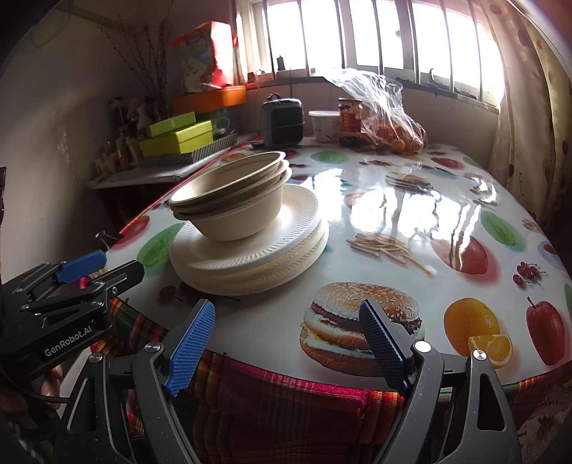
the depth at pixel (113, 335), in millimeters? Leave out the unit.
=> 168
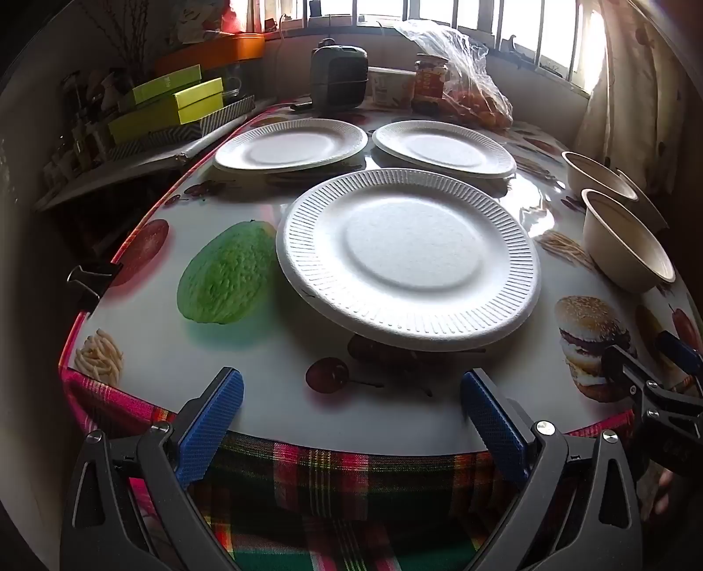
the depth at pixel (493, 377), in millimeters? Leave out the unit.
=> 113
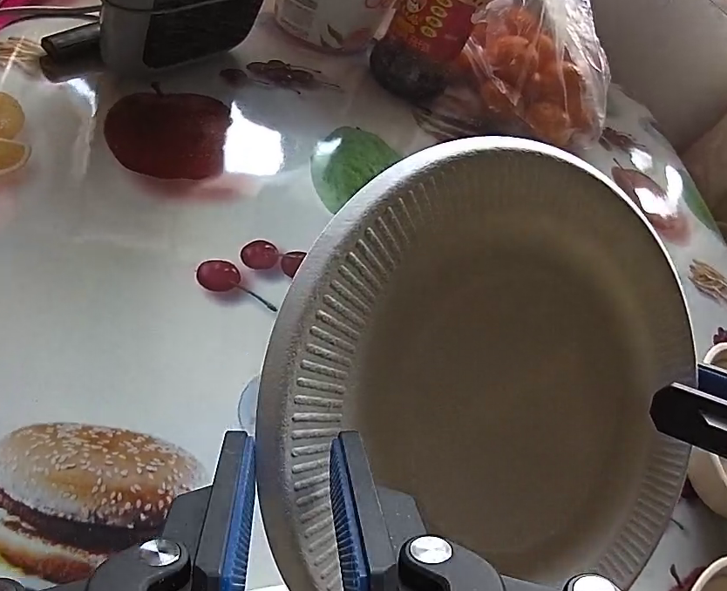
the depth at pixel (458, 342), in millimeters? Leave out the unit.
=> 153
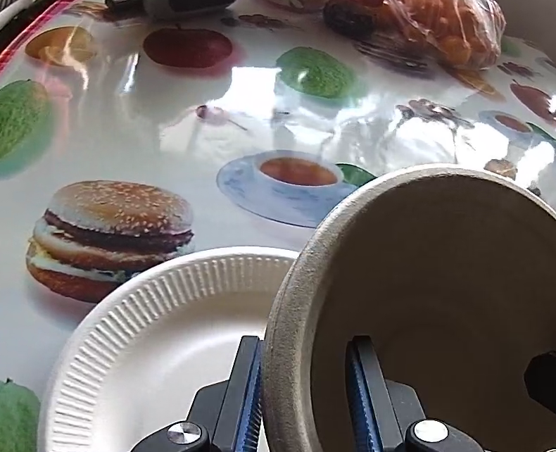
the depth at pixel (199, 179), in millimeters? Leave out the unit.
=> 267
